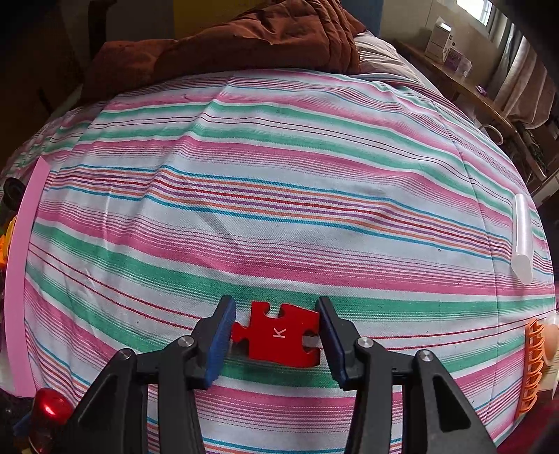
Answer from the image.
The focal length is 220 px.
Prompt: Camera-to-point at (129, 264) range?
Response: 12.0 centimetres.

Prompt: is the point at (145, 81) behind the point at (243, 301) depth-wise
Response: Yes.

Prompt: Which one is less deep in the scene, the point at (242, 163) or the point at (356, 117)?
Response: The point at (242, 163).

